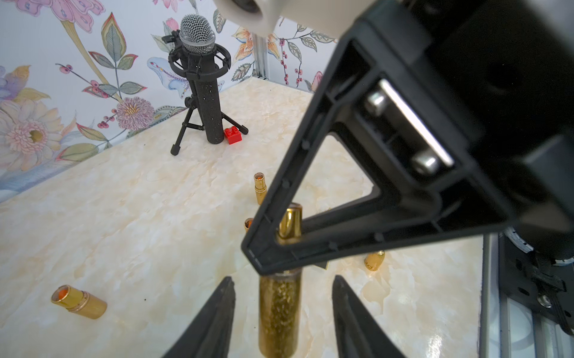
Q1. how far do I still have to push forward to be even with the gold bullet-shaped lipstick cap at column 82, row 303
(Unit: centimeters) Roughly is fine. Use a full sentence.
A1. To be level with the gold bullet-shaped lipstick cap at column 82, row 303, the gripper must still advance 8 cm.

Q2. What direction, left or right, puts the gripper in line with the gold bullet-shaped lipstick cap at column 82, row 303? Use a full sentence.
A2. Measured against the claw, the gold bullet-shaped lipstick cap at column 82, row 303 lies left.

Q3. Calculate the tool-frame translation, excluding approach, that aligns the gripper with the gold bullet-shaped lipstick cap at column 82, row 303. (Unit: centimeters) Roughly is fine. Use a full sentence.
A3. Aligning the claw with the gold bullet-shaped lipstick cap at column 82, row 303 in gripper coordinates takes 22 cm left and 13 cm down.

